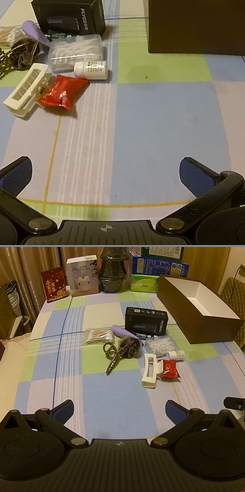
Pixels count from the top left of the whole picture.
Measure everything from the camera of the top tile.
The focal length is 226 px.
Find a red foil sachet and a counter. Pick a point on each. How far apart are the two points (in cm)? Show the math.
Red foil sachet: pixel (63, 91), depth ≈ 29.9 cm
Counter: pixel (167, 125), depth ≈ 28.4 cm
Difference in the image plane ≈ 14.3 cm
Depth difference = 29.9 − 28.4 = 1.5 cm
Total distance = √(difference in the image plane² + depth difference²) = √(14.3² + 1.5²) = 14.4 cm
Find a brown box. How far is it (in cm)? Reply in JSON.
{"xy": [215, 28], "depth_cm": 30.4}
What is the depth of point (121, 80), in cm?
33.4
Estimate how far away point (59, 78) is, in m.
0.320
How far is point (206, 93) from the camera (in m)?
0.305
